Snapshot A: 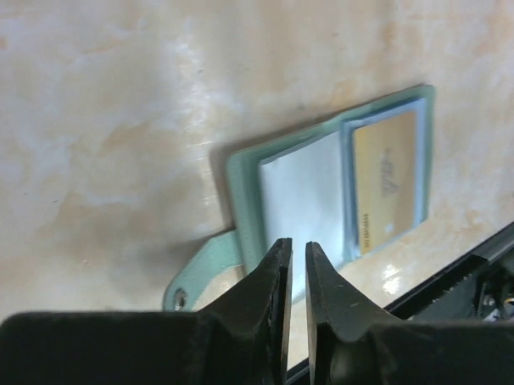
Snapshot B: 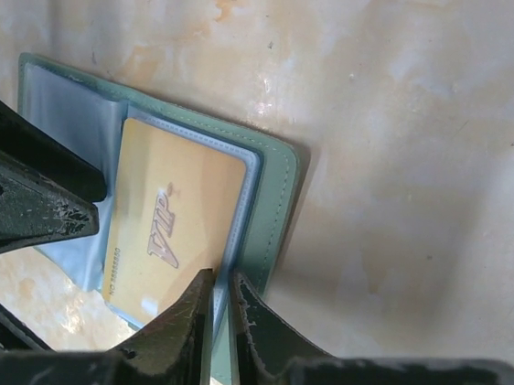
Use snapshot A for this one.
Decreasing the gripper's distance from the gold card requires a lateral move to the right.
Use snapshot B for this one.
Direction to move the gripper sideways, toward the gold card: left.
